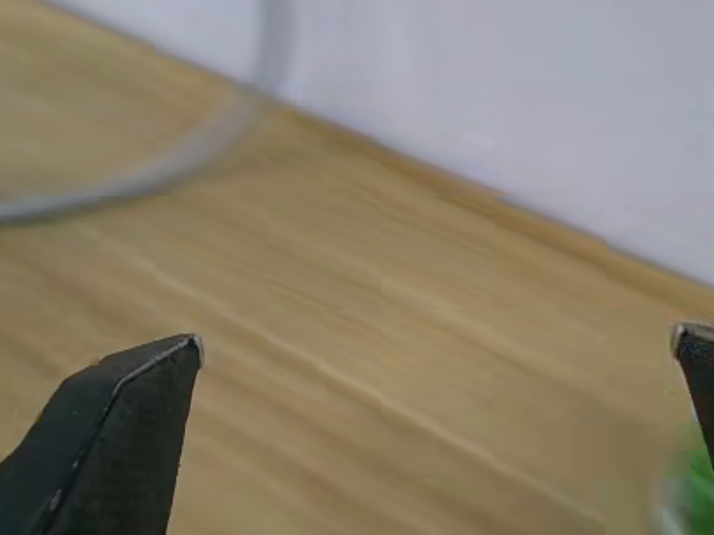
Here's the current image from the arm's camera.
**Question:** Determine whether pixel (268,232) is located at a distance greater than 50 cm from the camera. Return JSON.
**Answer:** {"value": false}

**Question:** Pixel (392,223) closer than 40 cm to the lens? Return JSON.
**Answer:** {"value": true}

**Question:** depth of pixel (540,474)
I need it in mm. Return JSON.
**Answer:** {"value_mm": 210}

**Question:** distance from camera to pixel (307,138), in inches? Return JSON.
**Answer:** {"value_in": 11.4}

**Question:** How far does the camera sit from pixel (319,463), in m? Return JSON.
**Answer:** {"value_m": 0.215}

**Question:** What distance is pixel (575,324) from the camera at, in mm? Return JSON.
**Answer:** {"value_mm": 247}

